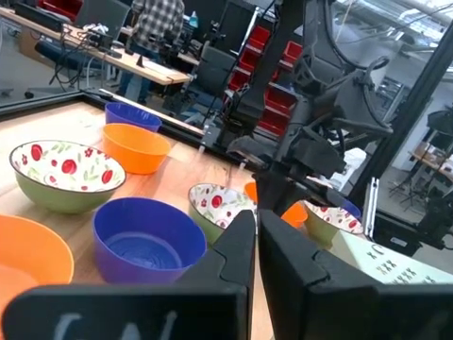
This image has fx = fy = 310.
the speckled bowl near (218, 202) from gripper fingertips = 36.4 centimeters
end effector tip to the orange mini bowl near (138, 154) distance = 40.9 centimeters
